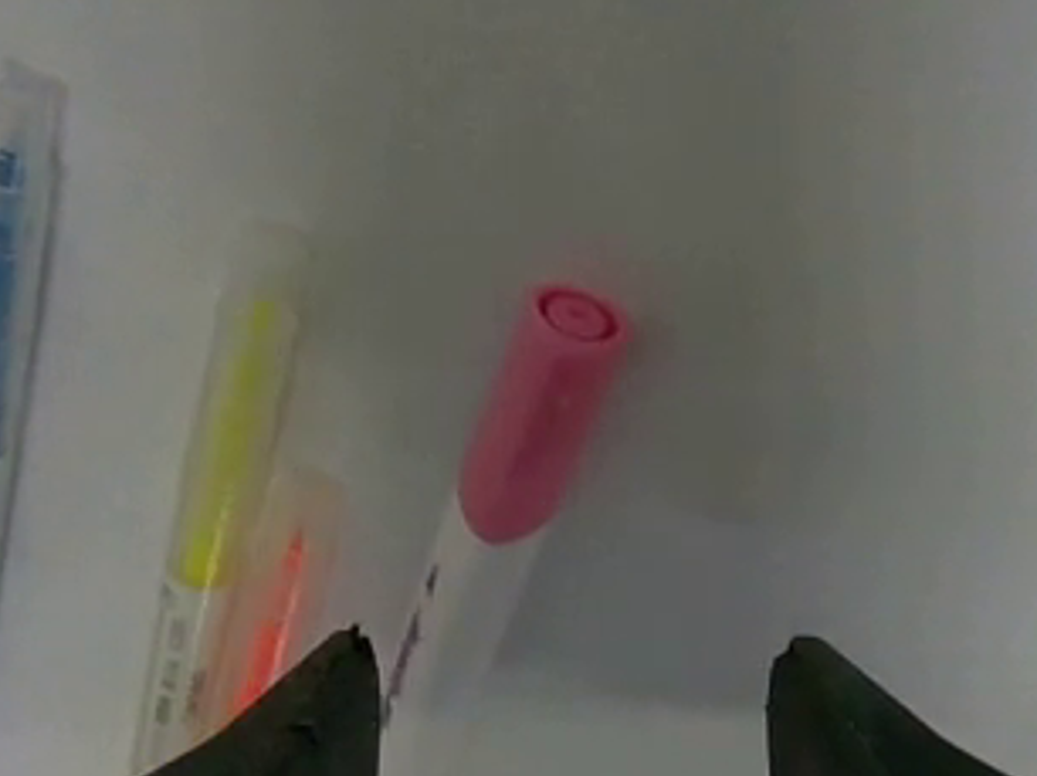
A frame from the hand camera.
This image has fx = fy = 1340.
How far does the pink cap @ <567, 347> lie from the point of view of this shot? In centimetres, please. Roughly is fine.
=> Roughly 15 centimetres.
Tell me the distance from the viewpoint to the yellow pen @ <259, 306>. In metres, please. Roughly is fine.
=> Roughly 0.16 metres.
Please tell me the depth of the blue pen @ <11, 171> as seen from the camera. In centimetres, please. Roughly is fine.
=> Roughly 15 centimetres.
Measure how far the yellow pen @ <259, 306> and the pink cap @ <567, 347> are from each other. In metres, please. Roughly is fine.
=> Roughly 0.04 metres.
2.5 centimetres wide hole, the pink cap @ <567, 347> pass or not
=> Yes.
